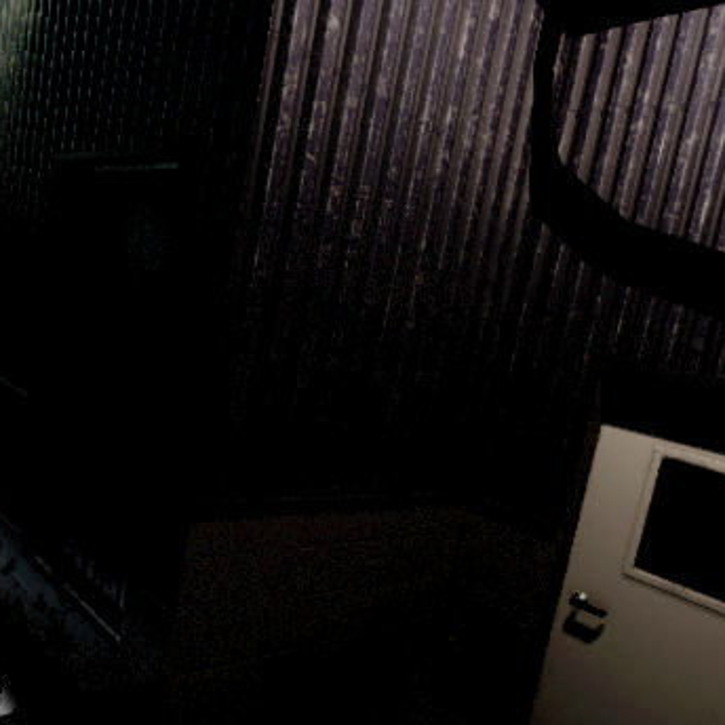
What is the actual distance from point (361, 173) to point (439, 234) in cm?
63

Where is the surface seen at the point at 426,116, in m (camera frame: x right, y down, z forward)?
(0.37, -1.23, 3.67)

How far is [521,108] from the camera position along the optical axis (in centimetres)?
415

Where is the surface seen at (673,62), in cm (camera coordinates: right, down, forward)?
(175, -163, 379)

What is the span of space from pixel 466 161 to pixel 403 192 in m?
0.52

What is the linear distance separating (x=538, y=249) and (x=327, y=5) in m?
1.85

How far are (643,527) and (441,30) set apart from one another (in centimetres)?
288

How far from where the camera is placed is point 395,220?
3.64 m

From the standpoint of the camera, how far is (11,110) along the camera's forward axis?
17.8 feet

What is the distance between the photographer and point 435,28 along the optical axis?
3.62 metres

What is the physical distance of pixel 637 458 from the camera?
12.3 ft

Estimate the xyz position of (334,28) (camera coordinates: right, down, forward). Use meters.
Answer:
(-0.09, -1.43, 3.24)

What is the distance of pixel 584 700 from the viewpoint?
376cm

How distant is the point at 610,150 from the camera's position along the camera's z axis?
158 inches

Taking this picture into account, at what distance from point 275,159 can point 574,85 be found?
7.12 ft

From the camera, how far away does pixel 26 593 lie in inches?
178

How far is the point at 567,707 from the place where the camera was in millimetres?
3843
